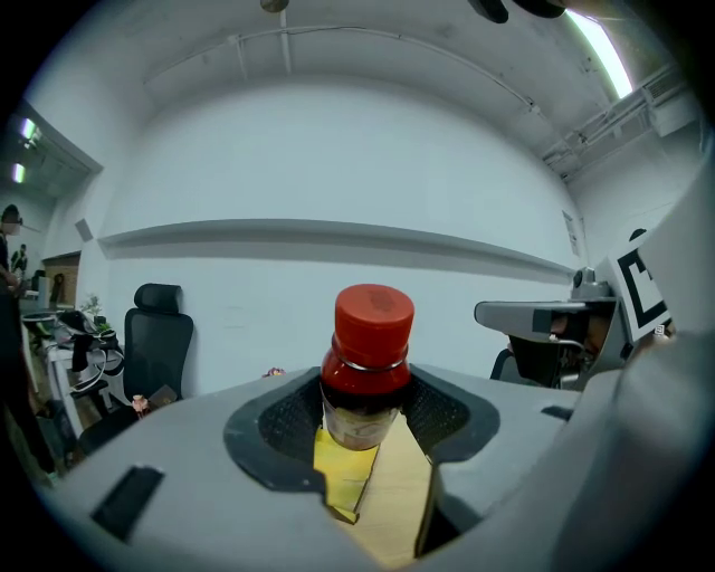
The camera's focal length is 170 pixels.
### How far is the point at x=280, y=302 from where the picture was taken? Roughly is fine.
approx. 82 centimetres

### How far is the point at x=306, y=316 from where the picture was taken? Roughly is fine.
approx. 83 centimetres

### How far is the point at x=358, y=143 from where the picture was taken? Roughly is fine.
approx. 82 centimetres

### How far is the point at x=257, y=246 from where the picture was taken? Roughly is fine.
approx. 83 centimetres

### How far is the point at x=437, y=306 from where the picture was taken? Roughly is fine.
approx. 94 centimetres

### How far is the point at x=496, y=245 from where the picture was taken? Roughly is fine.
approx. 89 centimetres

